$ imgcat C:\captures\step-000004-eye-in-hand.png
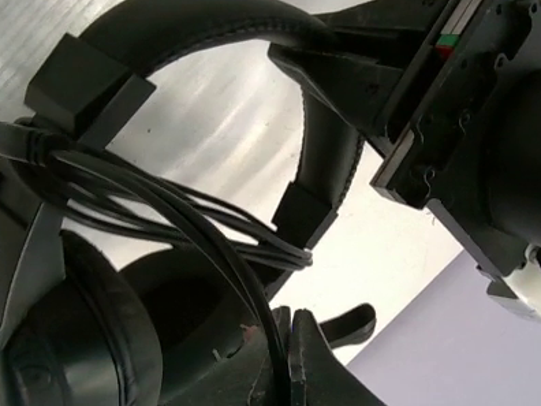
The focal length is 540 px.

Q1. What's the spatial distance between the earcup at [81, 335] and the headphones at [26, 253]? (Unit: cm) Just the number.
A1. 3.0

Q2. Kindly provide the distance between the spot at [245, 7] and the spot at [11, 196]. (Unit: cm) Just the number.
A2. 8.7

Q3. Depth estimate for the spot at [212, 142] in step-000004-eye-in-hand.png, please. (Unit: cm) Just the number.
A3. 30.8

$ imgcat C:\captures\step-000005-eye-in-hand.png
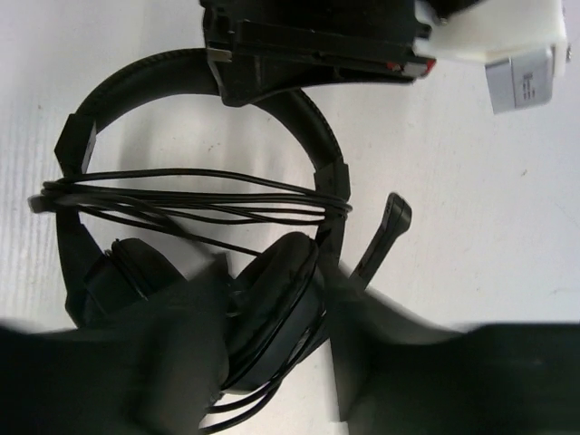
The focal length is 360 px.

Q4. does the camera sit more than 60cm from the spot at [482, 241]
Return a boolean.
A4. false

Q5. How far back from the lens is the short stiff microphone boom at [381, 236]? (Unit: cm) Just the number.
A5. 17.9

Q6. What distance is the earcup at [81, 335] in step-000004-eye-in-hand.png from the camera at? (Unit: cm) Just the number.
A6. 16.5

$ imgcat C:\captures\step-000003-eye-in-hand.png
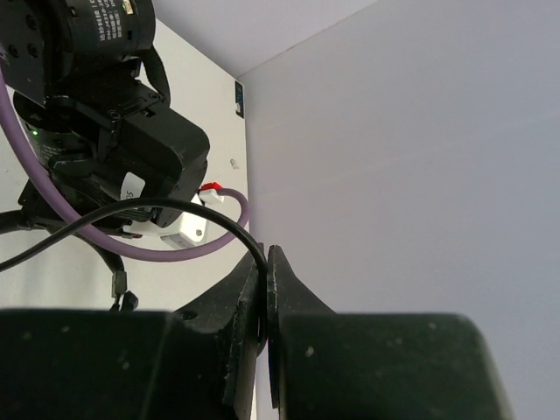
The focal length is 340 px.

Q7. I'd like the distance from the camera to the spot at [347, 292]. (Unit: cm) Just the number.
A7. 69.9

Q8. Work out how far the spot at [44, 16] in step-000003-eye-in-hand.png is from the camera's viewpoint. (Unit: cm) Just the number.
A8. 16.2

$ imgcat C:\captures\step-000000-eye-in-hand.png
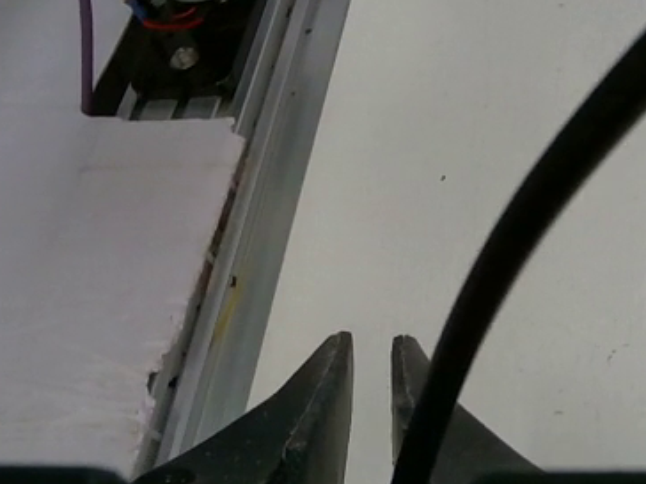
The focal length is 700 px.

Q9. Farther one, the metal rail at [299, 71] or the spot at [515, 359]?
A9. metal rail at [299, 71]

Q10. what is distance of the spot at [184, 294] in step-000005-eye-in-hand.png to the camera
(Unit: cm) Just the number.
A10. 9.6

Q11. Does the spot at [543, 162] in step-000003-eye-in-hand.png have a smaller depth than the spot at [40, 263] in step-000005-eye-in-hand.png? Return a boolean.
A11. false

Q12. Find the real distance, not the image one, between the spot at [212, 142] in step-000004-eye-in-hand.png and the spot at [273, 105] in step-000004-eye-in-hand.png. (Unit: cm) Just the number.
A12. 4.2

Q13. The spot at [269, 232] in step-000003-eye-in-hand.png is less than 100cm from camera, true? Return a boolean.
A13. true

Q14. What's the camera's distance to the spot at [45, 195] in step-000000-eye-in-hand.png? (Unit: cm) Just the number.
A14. 43.0

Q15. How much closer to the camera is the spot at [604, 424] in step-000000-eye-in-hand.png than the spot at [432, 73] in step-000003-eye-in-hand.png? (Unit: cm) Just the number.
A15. 42.7

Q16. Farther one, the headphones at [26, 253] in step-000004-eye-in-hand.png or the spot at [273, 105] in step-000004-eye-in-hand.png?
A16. spot at [273, 105] in step-000004-eye-in-hand.png

